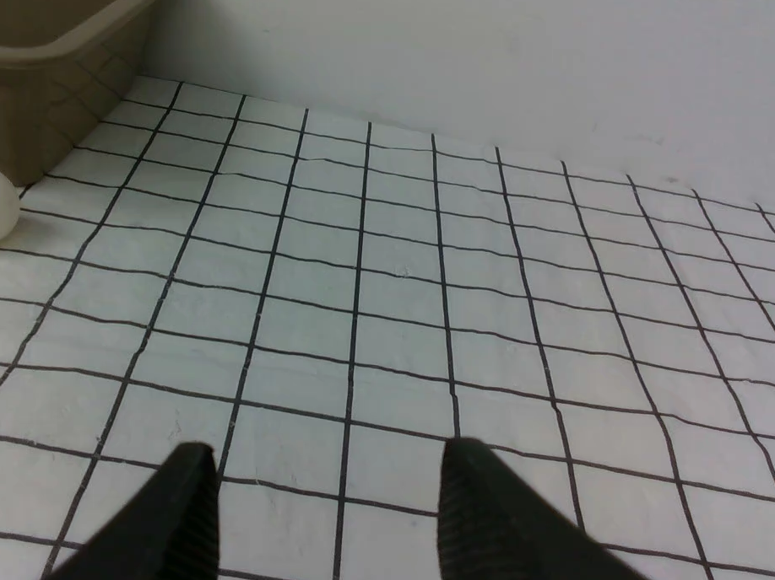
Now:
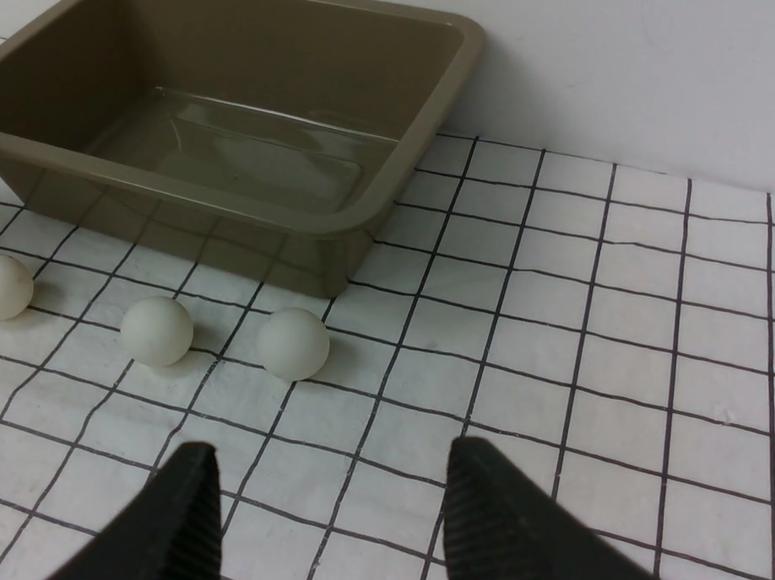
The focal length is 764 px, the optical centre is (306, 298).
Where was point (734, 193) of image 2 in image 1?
[405, 132]
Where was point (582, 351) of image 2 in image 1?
[281, 230]
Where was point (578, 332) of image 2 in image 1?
[277, 216]
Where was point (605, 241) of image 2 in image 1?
[300, 158]
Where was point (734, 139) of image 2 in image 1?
[401, 81]
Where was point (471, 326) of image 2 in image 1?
[176, 211]
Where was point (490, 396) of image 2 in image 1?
[194, 260]
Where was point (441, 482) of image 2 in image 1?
[144, 323]
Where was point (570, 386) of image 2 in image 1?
[270, 253]
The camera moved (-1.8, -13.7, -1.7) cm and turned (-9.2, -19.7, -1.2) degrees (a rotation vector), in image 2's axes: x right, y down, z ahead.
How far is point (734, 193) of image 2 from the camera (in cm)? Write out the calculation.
Match in image 1: (405, 132)
Lens distortion: small
With the camera's turn undone = (405, 132) rotated by (9.2, 19.7, 1.2) degrees = (717, -27)
Parallax in y = -27 - 193 = -220 px
Pixels from centre = -27 - 298 = -325 px
Depth = (focal length * move down - pixels from centre * move ahead) / parallax = (764 * (-13.7) - (-325) * (-1.7)) / (-220) = (-10466.8 - 552.5) / (-220) = -11019.3 / (-220) = 50.1 cm
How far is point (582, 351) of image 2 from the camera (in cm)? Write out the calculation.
Match in image 1: (281, 230)
Lens distortion: small
With the camera's turn undone = (281, 230) rotated by (9.2, 19.7, 1.2) degrees = (558, 98)
Parallax in y = 98 - 351 = -253 px
Pixels from centre = 98 - 298 = -200 px
Depth = (focal length * move down - pixels from centre * move ahead) / parallax = (764 * (-13.7) - (-200) * (-1.7)) / (-253) = (-10466.8 - 340) / (-253) = -10806.8 / (-253) = 42.7 cm
